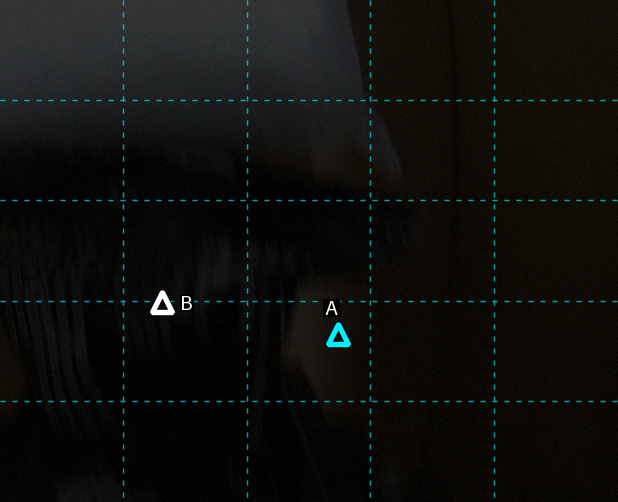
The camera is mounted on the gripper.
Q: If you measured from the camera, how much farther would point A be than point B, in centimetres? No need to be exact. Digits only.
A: 6
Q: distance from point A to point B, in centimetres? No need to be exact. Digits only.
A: 7
